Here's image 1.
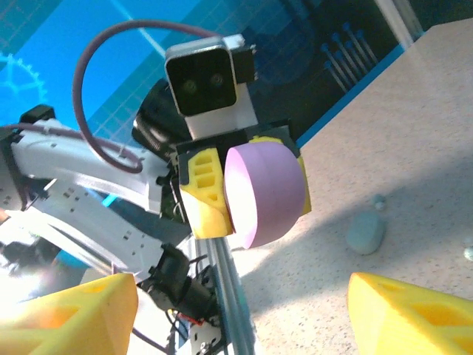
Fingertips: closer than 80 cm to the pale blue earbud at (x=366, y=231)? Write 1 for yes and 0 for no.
1

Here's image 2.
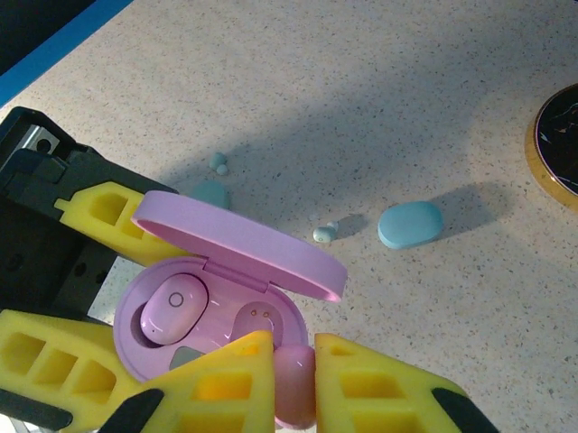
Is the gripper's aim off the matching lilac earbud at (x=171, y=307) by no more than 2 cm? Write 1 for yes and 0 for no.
0

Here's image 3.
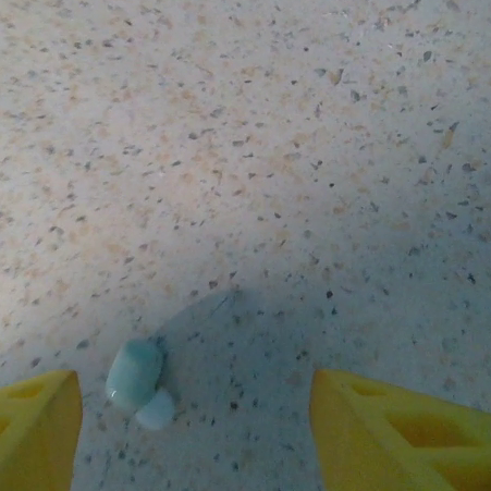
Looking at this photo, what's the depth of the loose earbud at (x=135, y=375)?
12.7 cm.

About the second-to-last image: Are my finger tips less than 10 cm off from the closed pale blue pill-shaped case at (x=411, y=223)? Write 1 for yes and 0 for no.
0

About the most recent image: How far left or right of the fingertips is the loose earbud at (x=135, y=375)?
Left by 1.7 cm.

